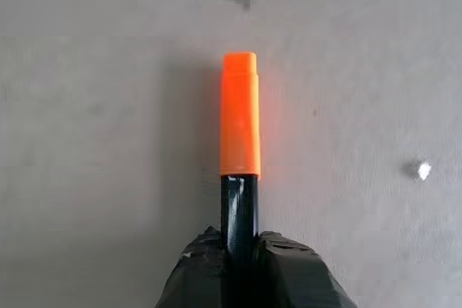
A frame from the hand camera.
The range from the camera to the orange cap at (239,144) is 10 cm.
